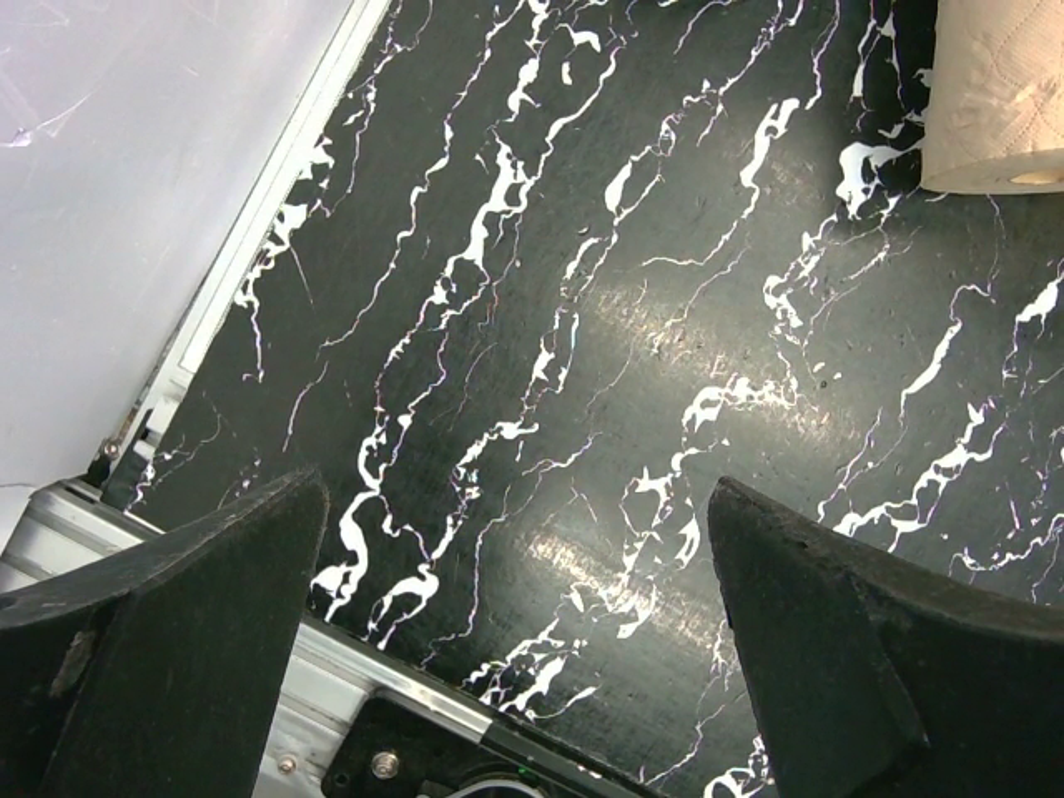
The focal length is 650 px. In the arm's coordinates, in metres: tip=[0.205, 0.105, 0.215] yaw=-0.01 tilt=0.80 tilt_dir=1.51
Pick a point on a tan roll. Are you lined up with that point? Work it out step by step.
Tan roll: at (995, 112)
Going straight down, the gripper lands at: (499, 412)
Offset right in the picture ≈ 0.208 m
Offset up in the picture ≈ 0.134 m
Picture right, in the arm's axes = (cos(yaw), sin(yaw)) = (cos(-0.01), sin(-0.01)) = (1.000, -0.010)
Picture up, in the arm's axes = (-sin(yaw), cos(yaw)) = (0.010, 1.000)
Move = offset right * picture right + offset up * picture up = 0.208 * (1.000, -0.010) + 0.134 * (0.010, 1.000) = (0.209, 0.132) m
New position = tip + move = (0.205, 0.105) + (0.209, 0.132) = (0.414, 0.237) m
Length of the move = sqrt(0.209^2 + 0.132^2) = 0.247 m
Lined up (within 0.02 m)? 0.247 >= 0.02, so no
